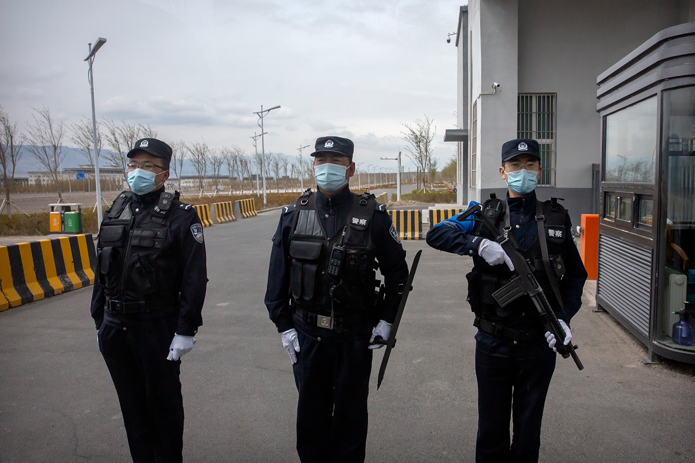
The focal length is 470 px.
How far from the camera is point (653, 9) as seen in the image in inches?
547

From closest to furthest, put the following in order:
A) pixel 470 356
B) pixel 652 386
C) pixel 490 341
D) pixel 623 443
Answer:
pixel 490 341
pixel 623 443
pixel 652 386
pixel 470 356

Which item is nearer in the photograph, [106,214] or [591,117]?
[106,214]

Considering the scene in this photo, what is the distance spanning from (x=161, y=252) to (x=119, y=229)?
30 cm

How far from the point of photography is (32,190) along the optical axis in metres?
59.5

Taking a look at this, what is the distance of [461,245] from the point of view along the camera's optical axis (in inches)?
105

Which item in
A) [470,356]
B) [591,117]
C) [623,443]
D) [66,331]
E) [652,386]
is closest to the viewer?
[623,443]

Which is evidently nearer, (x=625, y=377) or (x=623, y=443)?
(x=623, y=443)

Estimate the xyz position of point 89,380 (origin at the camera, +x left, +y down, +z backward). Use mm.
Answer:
(2401, 1387, -4352)

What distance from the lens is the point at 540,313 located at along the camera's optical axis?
8.16 ft

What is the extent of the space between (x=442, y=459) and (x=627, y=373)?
94.0 inches

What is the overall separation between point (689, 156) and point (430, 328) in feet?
10.6

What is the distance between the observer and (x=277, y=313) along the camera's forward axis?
276 cm

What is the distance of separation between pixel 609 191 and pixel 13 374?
6917 mm

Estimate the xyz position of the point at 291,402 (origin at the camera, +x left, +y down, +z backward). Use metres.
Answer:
(0.47, 1.42, -3.88)

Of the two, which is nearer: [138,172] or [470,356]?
[138,172]

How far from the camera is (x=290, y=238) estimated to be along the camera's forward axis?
2.75 m

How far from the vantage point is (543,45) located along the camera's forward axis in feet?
47.6

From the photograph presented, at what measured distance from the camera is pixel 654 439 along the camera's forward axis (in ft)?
10.7

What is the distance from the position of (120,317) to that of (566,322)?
261 cm

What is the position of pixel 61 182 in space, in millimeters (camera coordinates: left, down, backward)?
(19917, -3403, -32531)

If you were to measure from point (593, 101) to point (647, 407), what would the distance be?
1300 cm

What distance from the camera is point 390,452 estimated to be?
315 cm
